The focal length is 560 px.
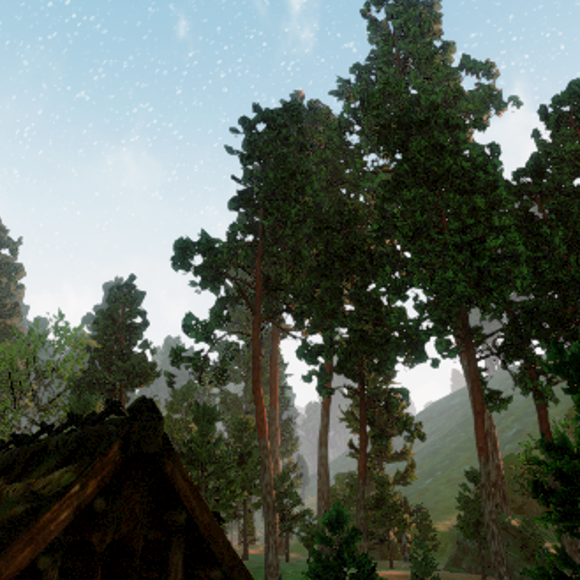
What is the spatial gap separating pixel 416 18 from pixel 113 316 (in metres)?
48.6

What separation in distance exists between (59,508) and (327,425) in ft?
169

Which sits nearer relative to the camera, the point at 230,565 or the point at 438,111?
the point at 230,565

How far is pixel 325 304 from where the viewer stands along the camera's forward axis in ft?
132

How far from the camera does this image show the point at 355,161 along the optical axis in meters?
58.6

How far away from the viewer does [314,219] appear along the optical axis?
4277cm

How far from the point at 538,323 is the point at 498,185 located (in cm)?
1048

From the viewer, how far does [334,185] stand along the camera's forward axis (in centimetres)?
6019

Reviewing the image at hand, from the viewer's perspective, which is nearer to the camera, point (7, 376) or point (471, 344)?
point (471, 344)

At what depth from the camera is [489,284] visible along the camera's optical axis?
30.4m

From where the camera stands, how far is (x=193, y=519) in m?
9.74

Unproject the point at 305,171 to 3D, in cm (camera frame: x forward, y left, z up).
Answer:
(4586, -124, 996)

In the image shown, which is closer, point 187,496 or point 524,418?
point 187,496

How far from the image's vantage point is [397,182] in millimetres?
35715

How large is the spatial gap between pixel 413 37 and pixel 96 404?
52382mm

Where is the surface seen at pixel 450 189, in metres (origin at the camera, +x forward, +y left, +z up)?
(37.04, -10.34, 6.77)

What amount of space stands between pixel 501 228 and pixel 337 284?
1063 centimetres

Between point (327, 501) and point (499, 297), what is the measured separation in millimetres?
31178

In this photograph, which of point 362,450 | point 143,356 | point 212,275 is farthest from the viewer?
point 143,356

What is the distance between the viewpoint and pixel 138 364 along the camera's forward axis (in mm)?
50931

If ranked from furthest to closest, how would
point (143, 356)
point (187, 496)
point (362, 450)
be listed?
point (143, 356)
point (362, 450)
point (187, 496)

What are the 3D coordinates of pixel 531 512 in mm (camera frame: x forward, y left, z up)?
(54337, -20474, -18388)

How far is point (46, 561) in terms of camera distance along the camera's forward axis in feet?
26.7
